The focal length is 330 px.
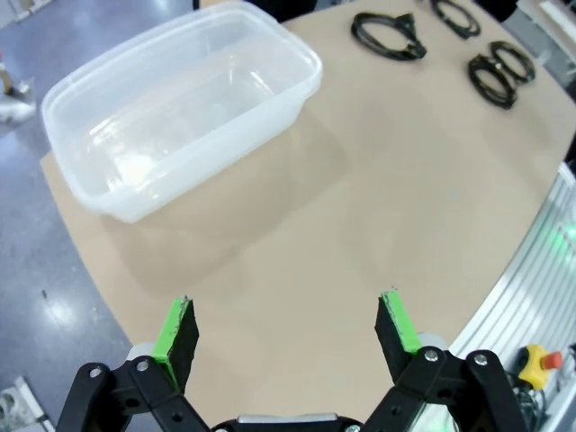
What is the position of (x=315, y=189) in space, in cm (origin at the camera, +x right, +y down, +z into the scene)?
(3.8, -4.3, 44.1)

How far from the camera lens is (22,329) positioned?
1051mm

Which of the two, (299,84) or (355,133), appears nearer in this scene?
(299,84)

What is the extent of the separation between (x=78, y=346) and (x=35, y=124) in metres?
1.24

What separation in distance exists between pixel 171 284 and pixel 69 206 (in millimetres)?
193

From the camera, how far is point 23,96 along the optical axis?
1.44 m

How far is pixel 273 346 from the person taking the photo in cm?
36.8

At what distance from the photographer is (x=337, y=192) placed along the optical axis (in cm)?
44.5

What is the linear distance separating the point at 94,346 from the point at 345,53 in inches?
52.63

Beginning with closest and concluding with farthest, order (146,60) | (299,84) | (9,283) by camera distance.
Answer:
(299,84) < (146,60) < (9,283)

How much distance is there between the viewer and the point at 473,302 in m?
0.42

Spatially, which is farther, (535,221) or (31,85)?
(31,85)

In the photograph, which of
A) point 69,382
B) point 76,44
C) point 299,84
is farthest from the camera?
point 76,44

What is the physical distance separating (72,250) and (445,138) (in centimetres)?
143.6

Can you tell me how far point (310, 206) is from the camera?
0.43 meters

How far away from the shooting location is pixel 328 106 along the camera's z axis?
493 mm

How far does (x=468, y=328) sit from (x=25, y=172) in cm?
194.2

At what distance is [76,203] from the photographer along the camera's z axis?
39.2cm

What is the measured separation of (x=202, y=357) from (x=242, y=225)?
0.17 meters

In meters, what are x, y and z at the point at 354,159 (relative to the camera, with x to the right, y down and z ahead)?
(0.098, -0.090, 0.465)

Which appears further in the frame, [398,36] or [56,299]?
[56,299]

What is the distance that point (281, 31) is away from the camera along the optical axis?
391 mm

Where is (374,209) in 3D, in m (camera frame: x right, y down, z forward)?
(0.122, -0.017, 0.443)
